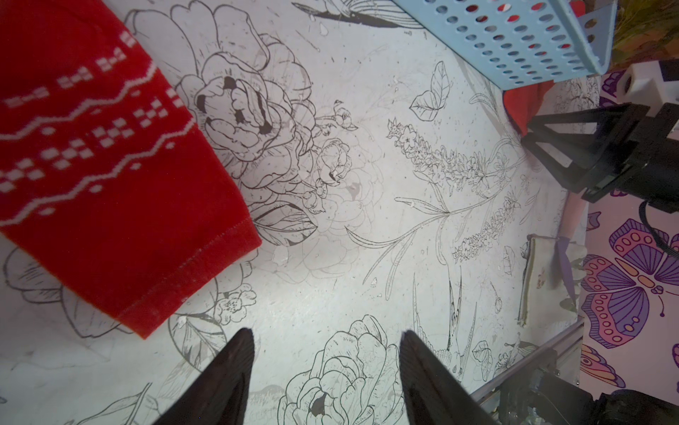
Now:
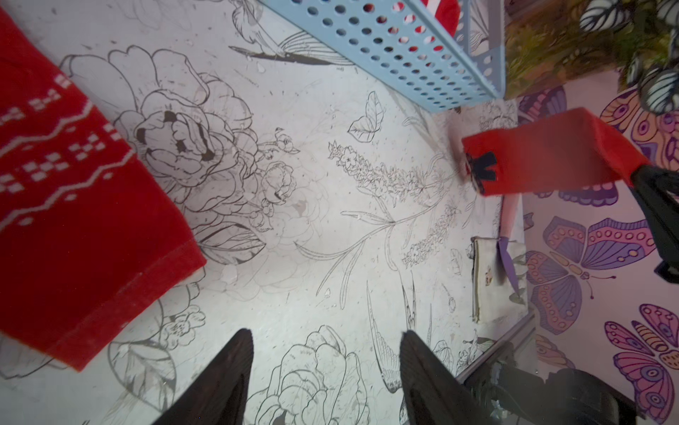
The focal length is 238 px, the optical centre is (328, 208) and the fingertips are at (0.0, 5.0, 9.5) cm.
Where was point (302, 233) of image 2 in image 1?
[354, 218]
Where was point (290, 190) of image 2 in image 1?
[345, 171]
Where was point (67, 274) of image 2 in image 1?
[133, 245]
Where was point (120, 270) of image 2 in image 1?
[180, 244]
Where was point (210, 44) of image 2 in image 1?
[273, 1]
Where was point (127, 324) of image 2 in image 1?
[186, 299]
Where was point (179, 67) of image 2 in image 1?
[240, 26]
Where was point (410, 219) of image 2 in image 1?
[465, 210]
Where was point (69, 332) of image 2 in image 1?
[136, 301]
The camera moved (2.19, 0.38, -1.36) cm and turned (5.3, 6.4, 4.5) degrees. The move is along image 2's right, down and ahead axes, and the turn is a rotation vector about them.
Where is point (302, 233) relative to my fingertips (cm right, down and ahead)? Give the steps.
Same point in image 1: (354, 218)
Lens distortion: small
Corrected for the turn = (354, 218) rotated by (-5.3, -6.4, -4.5) degrees = (329, 239)
Disparity in x = 329 - 302 = 27 px
Pixels from centre = 329 - 328 = 1 px
Depth = (focal length * move right - pixels from centre * move ahead) / disparity = (238 * 2.19 - 1 * (-1.36)) / 27 = (521.22 - (-1.36)) / 27 = 522.58 / 27 = 19.4 cm
Right of the camera = (x - centre x) * depth / focal length = (302 - 328) * 19.4 / 238 = -2.1 cm
Down from the camera = (y - centre y) * depth / focal length = (233 - 208) * 19.4 / 238 = 2.0 cm
Offset = (right, down, depth) - fingertips = (-2.1, 2.0, 19.4) - (0.0, 5.0, 9.5) = (-2.1, -3.0, 9.9) cm
Would closing now pinch that exact spot? no
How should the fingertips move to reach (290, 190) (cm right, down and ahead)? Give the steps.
Same point in image 1: (345, 171)
Lens distortion: small
Corrected for the turn = (345, 171) rotated by (-5.3, -6.4, -4.5) degrees = (316, 193)
Disparity in x = 316 - 290 = 26 px
Pixels from centre = 316 - 328 = -12 px
Depth = (focal length * move right - pixels from centre * move ahead) / disparity = (238 * 2.19 - (-12) * (-1.36)) / 26 = (521.22 - 16.32) / 26 = 504.9 / 26 = 19.4 cm
Right of the camera ~ -3.1 cm
Down from the camera ~ -1.3 cm
Offset = (right, down, depth) - fingertips = (-3.1, -1.3, 19.4) - (0.0, 5.0, 9.5) = (-3.1, -6.3, 9.9) cm
Would closing now pinch that exact spot? no
